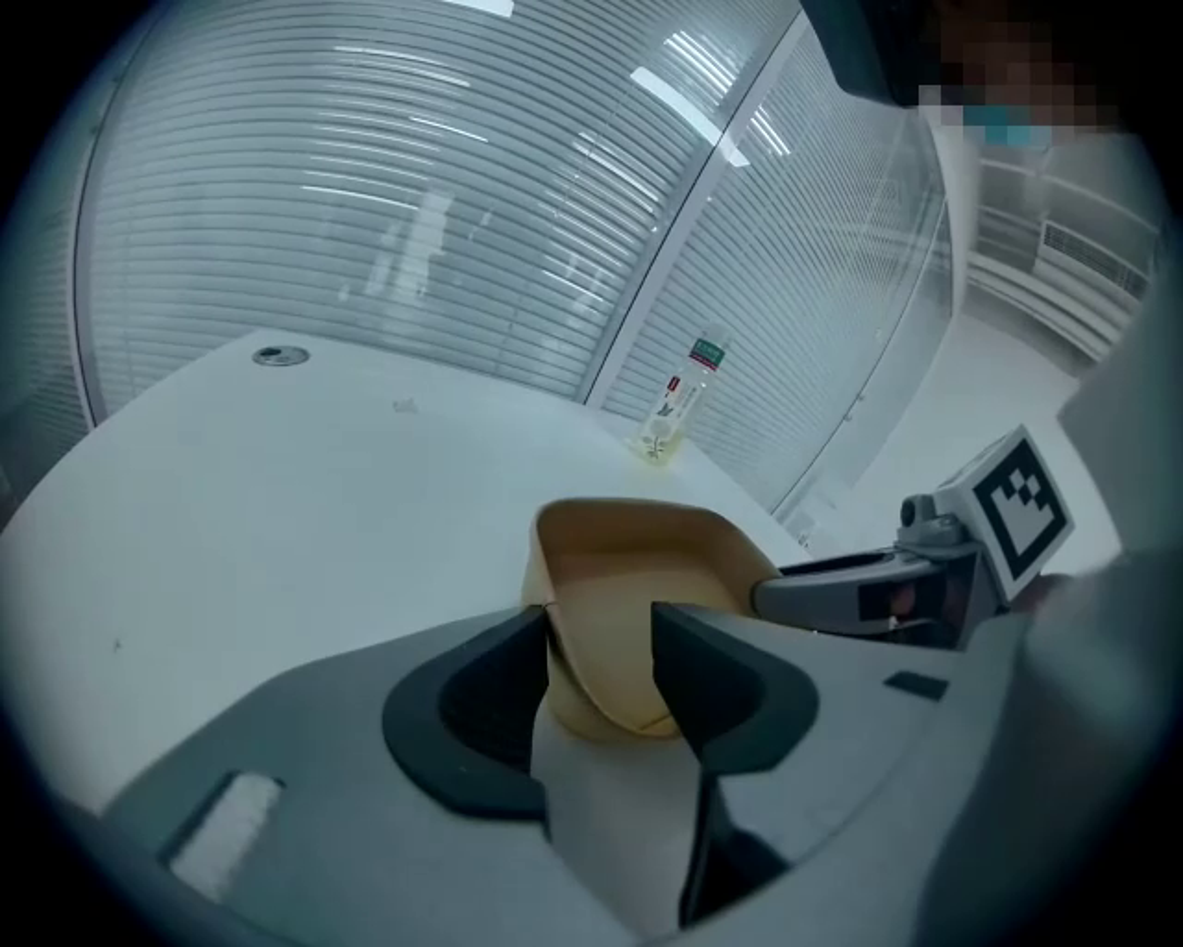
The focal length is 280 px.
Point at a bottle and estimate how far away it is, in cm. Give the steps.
Location: (658, 435)
Opposite edges: (645, 457), (727, 329)
Apparent size = sqrt((727 - 645)^2 + (457 - 329)^2) = 152 px
Physical size: about 19.7 cm
Distance = focal length * physical size / apparent size = 280 * 19.7 / 152 = 36.3 cm
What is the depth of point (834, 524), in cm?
108.1
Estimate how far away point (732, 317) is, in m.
0.517
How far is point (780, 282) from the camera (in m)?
0.491
